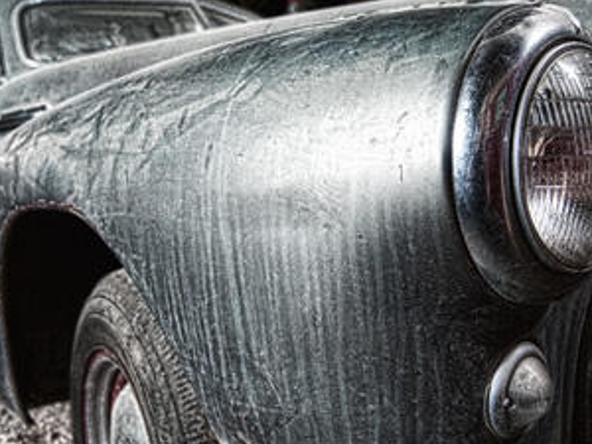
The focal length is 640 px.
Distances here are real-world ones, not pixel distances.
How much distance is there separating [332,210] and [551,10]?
0.37 metres

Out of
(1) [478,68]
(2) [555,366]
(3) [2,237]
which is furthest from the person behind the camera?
(3) [2,237]

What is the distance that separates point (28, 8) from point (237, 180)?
205cm

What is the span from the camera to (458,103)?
704 millimetres

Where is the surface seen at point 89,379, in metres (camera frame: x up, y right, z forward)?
(-0.35, -0.46, 1.42)

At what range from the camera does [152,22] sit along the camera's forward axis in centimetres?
267

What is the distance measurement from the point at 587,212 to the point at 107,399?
1.08 metres

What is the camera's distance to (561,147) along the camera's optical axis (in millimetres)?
754

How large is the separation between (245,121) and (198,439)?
19.8 inches

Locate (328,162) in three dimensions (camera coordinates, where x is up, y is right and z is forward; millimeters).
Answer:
(71, 40, 775)

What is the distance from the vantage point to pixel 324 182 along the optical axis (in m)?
0.78

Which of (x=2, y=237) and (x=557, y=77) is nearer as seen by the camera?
(x=557, y=77)

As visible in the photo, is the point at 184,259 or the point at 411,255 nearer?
the point at 411,255

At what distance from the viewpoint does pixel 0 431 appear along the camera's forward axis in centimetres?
254

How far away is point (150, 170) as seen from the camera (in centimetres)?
100

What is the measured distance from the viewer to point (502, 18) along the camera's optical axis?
759 millimetres

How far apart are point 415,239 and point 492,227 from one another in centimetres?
8

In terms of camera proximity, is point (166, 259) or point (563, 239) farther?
point (166, 259)

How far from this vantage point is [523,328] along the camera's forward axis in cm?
77

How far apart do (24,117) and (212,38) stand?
612 millimetres

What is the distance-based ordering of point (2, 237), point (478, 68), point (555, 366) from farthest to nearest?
point (2, 237), point (555, 366), point (478, 68)

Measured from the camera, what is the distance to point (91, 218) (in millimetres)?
1127

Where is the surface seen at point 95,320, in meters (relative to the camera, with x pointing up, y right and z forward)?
(-0.19, -0.39, 1.25)
